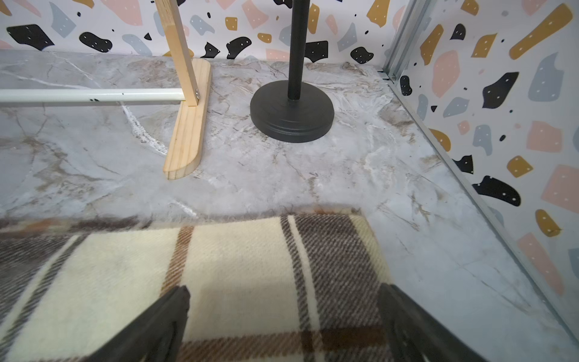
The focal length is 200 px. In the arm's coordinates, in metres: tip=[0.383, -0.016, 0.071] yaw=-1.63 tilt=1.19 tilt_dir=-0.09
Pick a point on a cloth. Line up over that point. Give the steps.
Cloth: at (282, 279)
Spot straight below the gripper: (283, 306)
Offset right in the image ≈ -0.001 m
Offset up in the image ≈ 0.012 m
Image right, in the arm's axes = (cos(yaw), sin(yaw)) = (cos(-1.63), sin(-1.63)) = (-0.059, -0.998)
Image up, in the arm's axes = (-sin(yaw), cos(yaw)) = (0.998, -0.059)
Move = offset right · image right + offset up · image up = -0.001 · (-0.059, -0.998) + 0.012 · (0.998, -0.059) = (0.012, 0.000) m
Goal = tip + move = (0.383, -0.016) + (0.012, 0.000) = (0.395, -0.016) m
Distance to move = √(0.012² + 0.000²) = 0.012 m
Lined up already (within 0.02 m)? 0.012 < 0.02, so yes
